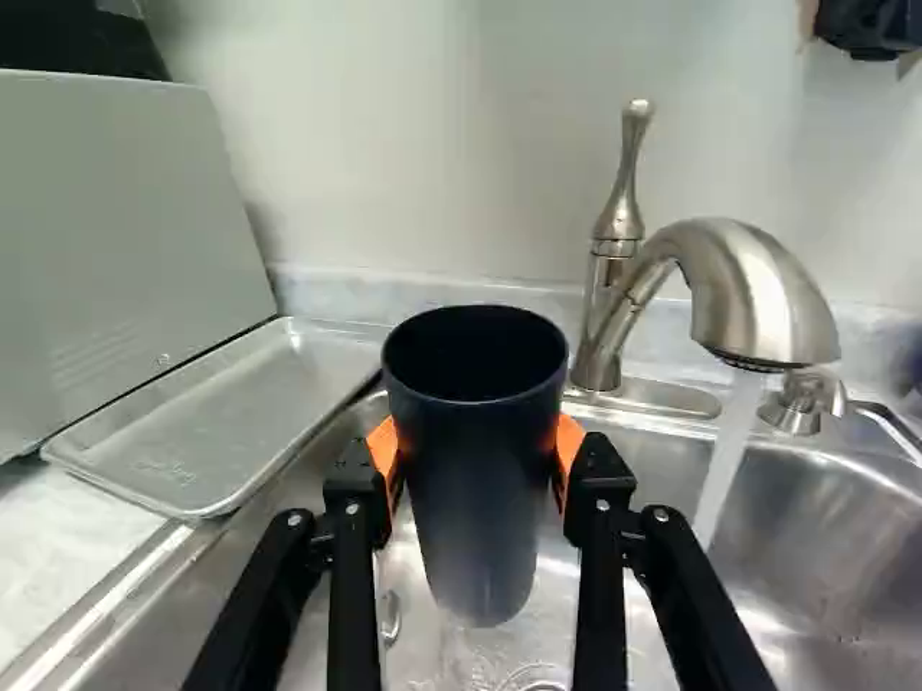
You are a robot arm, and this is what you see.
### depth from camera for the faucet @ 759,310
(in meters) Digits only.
0.14

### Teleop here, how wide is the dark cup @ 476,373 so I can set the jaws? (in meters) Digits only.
0.06

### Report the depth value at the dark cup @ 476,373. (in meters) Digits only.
0.19

